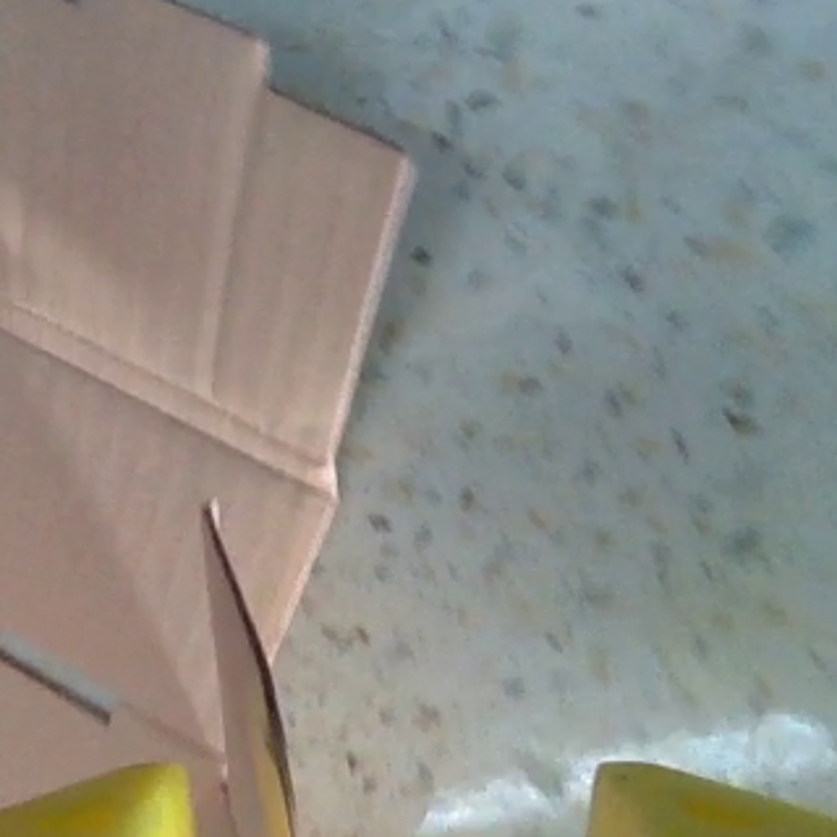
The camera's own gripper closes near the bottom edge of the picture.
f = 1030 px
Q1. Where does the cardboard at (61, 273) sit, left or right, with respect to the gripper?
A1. Left

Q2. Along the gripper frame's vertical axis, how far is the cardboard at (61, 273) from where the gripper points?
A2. 3.5 centimetres up

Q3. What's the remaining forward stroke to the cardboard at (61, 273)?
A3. Approximately 4.9 centimetres

